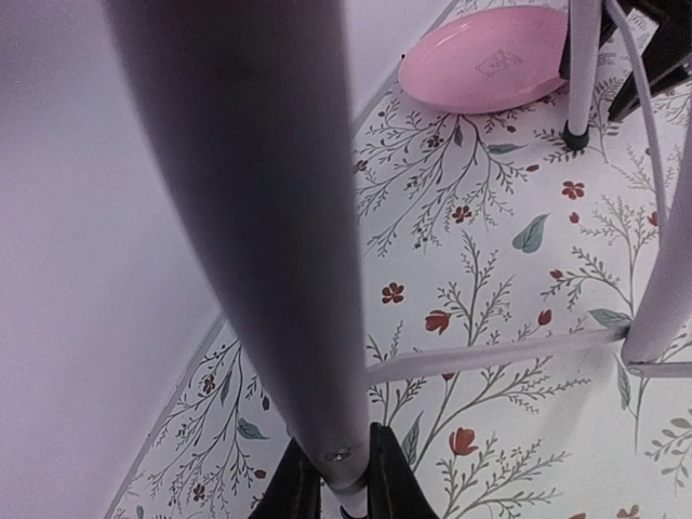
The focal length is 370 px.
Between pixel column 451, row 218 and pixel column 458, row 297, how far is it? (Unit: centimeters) Around 6.3 centimeters, point to point.
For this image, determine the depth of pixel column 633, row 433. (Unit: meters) Maybe 0.123 meters.
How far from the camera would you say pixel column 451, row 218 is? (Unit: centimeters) The depth is 25.2 centimeters.
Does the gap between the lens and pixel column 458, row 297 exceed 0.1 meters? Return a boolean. True
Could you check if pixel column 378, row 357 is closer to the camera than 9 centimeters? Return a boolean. False
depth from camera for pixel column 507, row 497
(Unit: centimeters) About 14.0 centimeters.
